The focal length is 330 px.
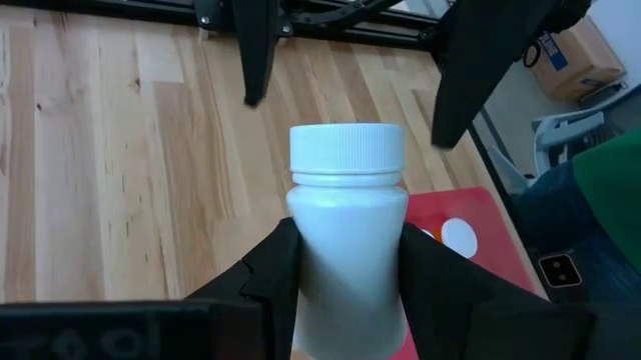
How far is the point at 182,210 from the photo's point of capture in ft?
1.03

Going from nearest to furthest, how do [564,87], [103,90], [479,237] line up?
1. [103,90]
2. [479,237]
3. [564,87]

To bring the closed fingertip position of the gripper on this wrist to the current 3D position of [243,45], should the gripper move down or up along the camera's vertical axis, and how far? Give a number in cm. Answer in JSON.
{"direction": "up", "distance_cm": 5.9}

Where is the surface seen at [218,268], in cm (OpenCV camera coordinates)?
(-9.8, 8.1, 30.6)

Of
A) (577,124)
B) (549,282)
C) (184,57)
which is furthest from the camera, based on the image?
(577,124)

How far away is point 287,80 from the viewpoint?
1.447ft

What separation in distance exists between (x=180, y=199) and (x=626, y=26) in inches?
160.42

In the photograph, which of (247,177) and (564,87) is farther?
(564,87)

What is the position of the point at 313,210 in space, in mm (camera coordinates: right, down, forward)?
(-2, 8, 90)

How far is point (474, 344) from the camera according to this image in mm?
61

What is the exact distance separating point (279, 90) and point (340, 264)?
37.3 cm

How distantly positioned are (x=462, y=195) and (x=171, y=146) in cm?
33.9

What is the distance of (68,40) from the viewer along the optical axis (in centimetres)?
33.7

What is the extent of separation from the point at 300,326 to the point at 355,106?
0.41 meters

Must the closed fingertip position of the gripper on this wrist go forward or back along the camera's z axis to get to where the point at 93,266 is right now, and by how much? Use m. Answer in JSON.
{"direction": "forward", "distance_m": 0.157}

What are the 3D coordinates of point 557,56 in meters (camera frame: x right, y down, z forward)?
(2.206, -1.187, 3.014)

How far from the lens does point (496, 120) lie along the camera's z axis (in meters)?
2.40

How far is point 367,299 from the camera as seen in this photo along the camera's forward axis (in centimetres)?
9.1

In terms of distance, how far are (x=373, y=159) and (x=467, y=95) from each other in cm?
3.8

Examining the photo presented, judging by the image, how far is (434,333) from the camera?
0.253ft

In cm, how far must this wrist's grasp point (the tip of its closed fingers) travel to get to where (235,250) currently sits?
23.6

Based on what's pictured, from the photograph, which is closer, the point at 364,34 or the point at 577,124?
the point at 364,34

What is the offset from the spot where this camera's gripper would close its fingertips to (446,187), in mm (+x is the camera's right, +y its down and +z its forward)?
(174, -12, 373)

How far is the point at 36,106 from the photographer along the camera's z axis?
11.74 inches

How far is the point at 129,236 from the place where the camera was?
287 mm

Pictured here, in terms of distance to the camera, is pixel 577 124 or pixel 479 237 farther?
pixel 577 124

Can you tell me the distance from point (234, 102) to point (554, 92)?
11.710 feet
